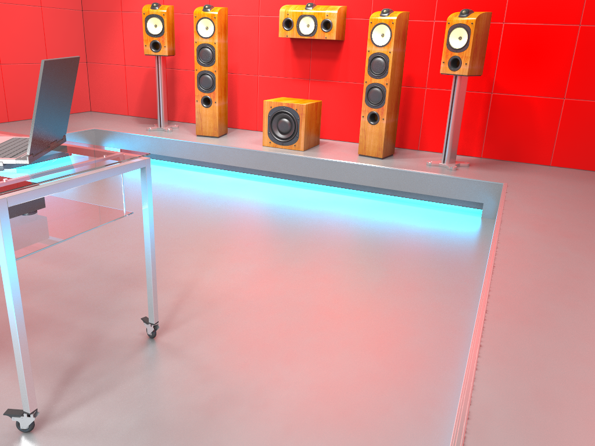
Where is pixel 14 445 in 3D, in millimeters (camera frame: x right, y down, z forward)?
(-754, 593, 1375)

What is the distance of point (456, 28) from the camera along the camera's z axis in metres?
3.40

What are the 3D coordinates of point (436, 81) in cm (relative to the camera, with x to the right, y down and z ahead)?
(110, -112, 406)

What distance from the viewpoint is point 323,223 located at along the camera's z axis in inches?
125

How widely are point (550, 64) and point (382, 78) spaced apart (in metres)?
1.23

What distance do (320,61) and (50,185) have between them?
11.2 ft

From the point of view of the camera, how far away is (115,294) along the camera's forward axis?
2.20 m

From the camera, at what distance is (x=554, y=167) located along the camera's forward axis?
152 inches

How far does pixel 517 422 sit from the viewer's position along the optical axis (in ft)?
3.87

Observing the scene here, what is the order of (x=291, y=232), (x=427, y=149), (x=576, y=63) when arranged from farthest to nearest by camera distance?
(x=427, y=149) → (x=576, y=63) → (x=291, y=232)

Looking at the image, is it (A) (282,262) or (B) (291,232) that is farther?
(B) (291,232)

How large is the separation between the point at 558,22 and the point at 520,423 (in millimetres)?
3352

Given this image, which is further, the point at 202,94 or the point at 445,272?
the point at 202,94

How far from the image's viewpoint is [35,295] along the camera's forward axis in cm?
216

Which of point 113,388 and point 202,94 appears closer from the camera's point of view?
point 113,388

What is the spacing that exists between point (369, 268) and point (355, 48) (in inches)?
92.5

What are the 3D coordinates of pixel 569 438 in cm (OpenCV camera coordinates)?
(60, 48, 114)

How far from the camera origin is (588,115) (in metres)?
3.71

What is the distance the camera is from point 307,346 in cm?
189

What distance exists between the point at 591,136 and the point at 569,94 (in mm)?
347

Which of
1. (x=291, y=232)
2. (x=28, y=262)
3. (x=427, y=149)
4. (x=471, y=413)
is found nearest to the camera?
(x=471, y=413)

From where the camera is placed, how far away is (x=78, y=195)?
137 inches

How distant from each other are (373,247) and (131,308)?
1.35 metres
